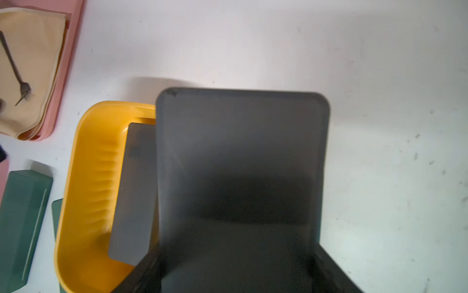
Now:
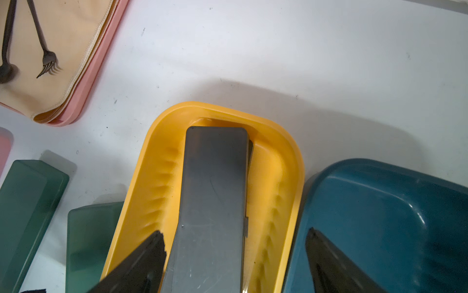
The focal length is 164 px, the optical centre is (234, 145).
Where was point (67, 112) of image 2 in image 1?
[43, 129]
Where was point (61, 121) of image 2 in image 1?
[38, 136]
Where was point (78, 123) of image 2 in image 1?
[54, 136]
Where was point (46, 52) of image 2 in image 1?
[21, 83]
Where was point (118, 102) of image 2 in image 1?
[81, 114]
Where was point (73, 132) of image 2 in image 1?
[51, 143]
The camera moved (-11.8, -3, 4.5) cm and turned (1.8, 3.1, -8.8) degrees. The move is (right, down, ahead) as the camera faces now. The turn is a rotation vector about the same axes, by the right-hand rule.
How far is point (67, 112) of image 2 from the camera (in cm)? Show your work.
Match in image 1: (43, 129)
Lens distortion: small
Without the rotation = (43, 129) rotated by (-1.8, -3.1, 8.8) degrees = (27, 102)
Parallax in x = 27 − 67 = -40 px
Pixels from centre = 27 − 234 = -207 px
Depth = (focal length × move right − pixels from centre × move ahead) / parallax = (164 × (-11.8) − (-207) × 4.5) / (-40) = (-1935.2 − (-931.5)) / (-40) = -1003.7 / (-40) = 25.1 cm
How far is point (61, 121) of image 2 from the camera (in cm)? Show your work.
Match in image 1: (38, 136)
Lens distortion: small
Without the rotation = (38, 136) rotated by (-1.8, -3.1, 8.8) degrees = (20, 108)
Parallax in x = 20 − 61 = -41 px
Pixels from centre = 20 − 234 = -214 px
Depth = (focal length × move right − pixels from centre × move ahead) / parallax = (164 × (-11.8) − (-214) × 4.5) / (-41) = (-1935.2 − (-963)) / (-41) = -972.2 / (-41) = 23.7 cm
